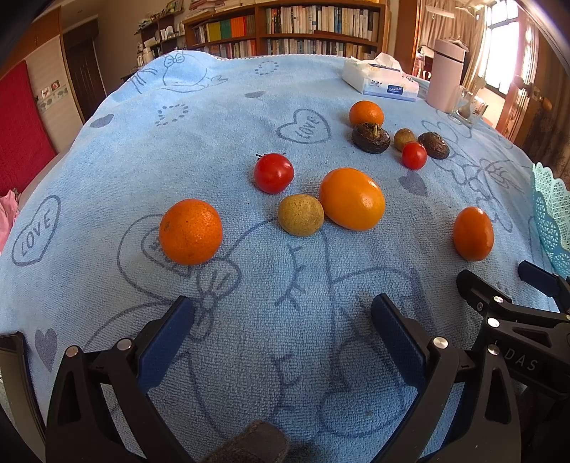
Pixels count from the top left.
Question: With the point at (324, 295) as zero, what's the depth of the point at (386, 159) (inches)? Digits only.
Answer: 3.0

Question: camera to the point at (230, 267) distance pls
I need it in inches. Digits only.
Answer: 4.9

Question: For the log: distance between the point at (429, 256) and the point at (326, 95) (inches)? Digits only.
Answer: 10.5

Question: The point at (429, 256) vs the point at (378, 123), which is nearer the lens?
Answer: point at (429, 256)

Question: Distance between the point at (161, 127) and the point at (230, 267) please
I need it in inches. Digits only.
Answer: 8.6

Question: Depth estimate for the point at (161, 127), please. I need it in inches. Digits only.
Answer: 8.7

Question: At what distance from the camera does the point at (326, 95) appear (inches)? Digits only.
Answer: 10.7

